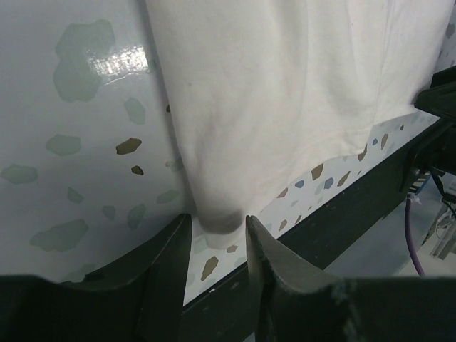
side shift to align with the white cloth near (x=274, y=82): 1 inch right
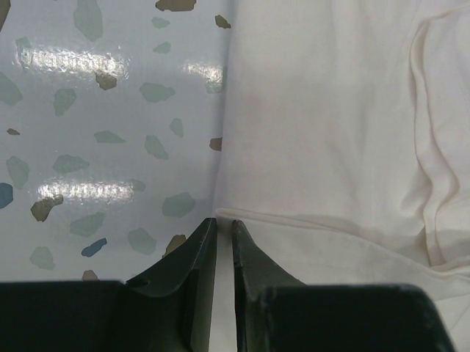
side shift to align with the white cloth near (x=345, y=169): 3 inches right
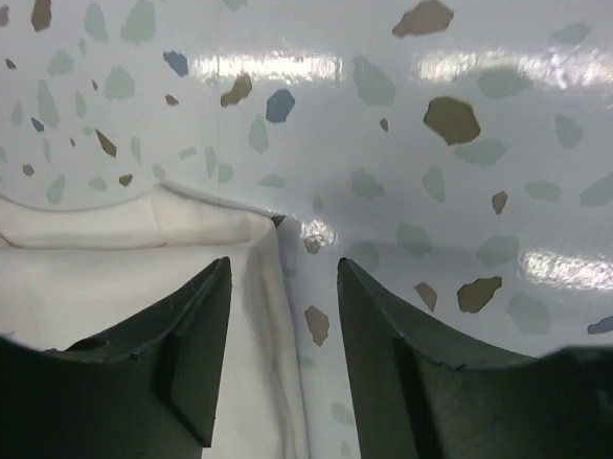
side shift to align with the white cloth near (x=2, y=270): 8 inches left
